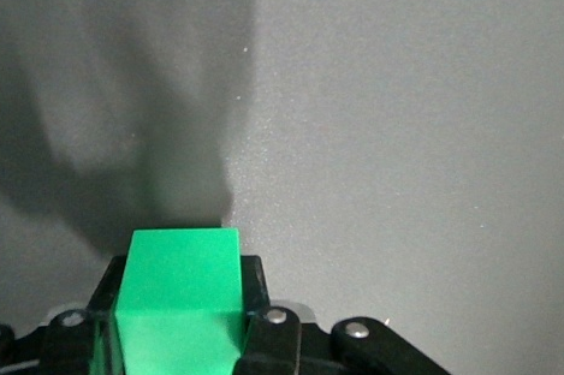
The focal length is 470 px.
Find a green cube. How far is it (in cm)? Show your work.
Pixel: (178, 307)
Opposite edges: (112, 313), (244, 310)
Span in the image = √((244 − 112)² + (313 − 310)²) = 132 px
True span ≈ 3.5 cm
Distance from the camera = focal length × true span / span in the image = 470 × 3.5 / 132 = 12.5 cm
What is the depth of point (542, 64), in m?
0.169
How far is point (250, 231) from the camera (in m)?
0.181
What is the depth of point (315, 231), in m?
0.187
